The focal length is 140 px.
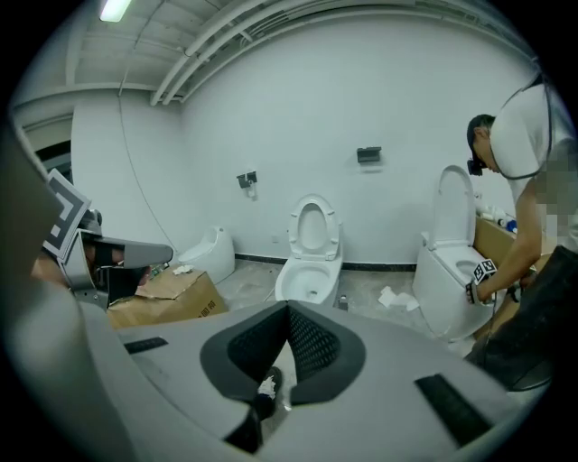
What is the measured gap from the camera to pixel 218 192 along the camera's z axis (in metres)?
1.62

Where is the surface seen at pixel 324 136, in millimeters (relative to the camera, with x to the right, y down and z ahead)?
(292, -748, 935)

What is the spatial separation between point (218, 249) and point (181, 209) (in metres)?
0.91

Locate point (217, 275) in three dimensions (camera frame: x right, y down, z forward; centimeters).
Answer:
(-80.9, 51.5, 141.9)

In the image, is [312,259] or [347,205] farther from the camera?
[347,205]

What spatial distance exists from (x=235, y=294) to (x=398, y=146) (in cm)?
192.4

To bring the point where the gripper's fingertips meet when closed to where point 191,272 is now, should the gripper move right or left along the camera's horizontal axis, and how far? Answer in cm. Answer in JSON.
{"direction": "left", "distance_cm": 74.3}

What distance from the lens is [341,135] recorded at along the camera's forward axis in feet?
2.90

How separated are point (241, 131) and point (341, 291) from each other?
1795 mm

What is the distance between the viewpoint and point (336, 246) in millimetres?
859

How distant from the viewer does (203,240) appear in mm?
1620

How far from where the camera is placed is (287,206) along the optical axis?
4.291 ft

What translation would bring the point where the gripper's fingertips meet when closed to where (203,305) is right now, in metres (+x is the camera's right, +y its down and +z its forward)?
(-0.584, 0.472, 0.691)

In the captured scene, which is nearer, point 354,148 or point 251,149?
point 354,148

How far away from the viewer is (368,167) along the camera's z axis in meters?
0.90

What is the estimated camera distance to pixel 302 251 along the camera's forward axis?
38.16 inches

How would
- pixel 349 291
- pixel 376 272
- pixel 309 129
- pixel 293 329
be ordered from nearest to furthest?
pixel 293 329 → pixel 309 129 → pixel 349 291 → pixel 376 272

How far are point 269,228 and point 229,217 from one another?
23.77 inches

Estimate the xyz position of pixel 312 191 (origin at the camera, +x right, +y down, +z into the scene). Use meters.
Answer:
(0.213, -0.345, 1.162)

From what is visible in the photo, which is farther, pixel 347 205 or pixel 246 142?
pixel 246 142

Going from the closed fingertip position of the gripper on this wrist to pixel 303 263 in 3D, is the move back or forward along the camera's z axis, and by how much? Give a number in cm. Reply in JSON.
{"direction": "forward", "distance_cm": 84.0}

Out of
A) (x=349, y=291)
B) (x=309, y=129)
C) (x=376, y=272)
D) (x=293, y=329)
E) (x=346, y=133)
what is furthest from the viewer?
(x=376, y=272)

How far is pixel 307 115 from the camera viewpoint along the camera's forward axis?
0.90 metres

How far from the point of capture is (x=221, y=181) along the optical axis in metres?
1.52

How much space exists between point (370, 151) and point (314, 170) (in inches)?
18.10

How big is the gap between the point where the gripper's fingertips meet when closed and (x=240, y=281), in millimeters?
1531

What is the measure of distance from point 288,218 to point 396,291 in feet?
3.89
